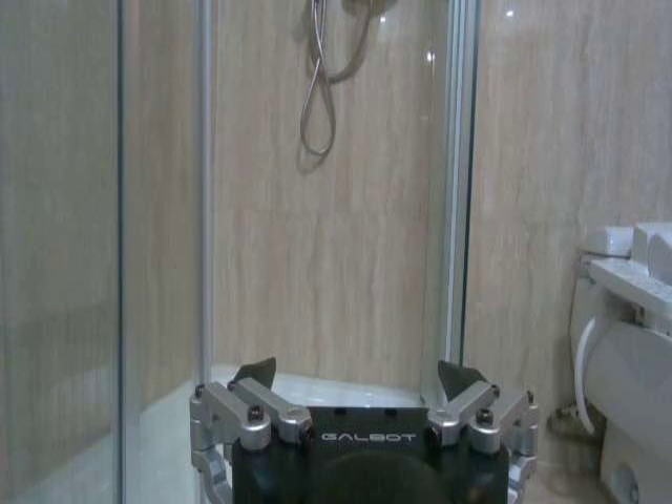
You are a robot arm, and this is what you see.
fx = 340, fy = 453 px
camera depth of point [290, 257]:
1.228 m
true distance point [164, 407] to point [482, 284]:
0.978 m
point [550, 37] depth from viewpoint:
1.096 m
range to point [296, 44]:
1.220 m
